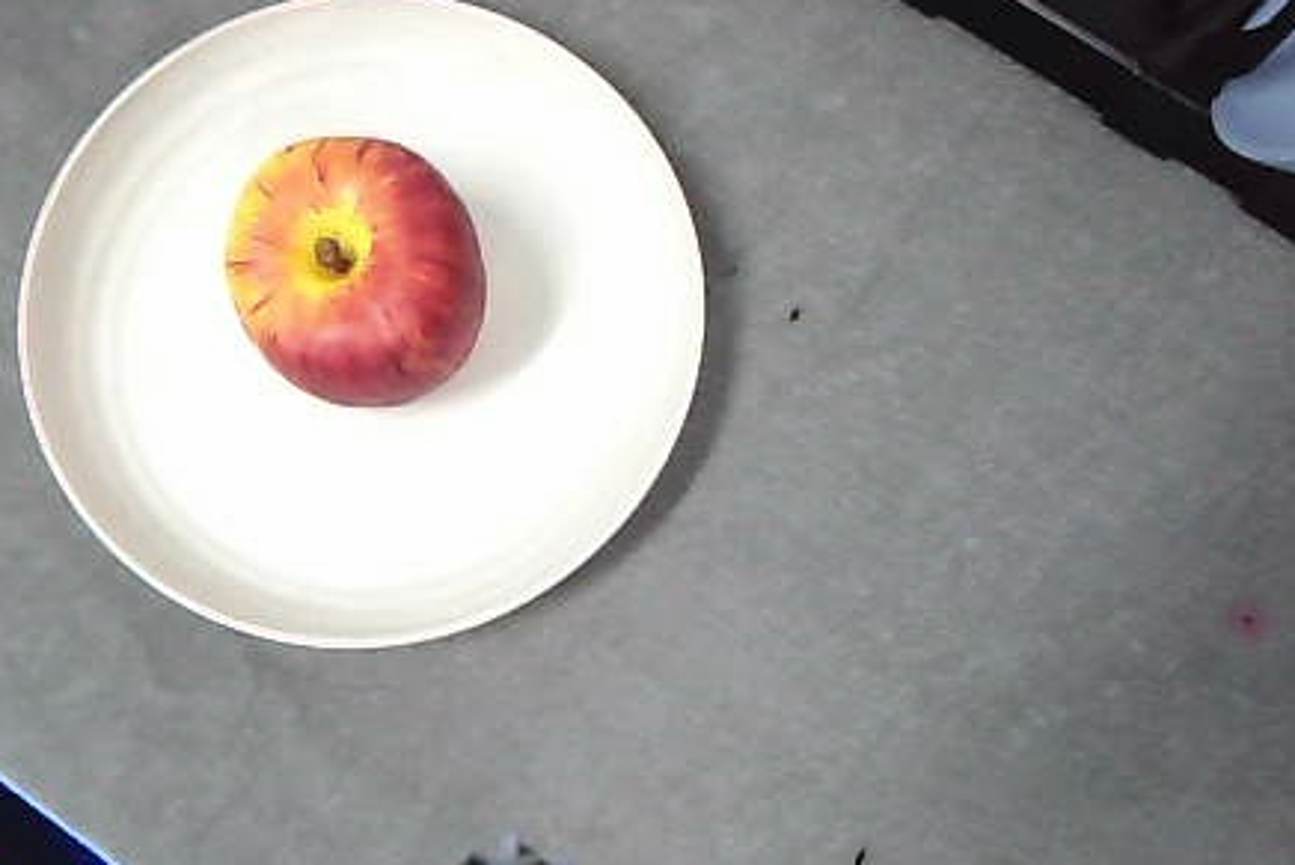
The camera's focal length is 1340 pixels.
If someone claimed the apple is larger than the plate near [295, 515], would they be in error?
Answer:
Yes
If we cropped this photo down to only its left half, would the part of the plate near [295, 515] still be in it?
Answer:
Yes
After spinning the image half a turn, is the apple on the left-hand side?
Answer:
No
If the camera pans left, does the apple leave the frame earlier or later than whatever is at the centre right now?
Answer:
Later
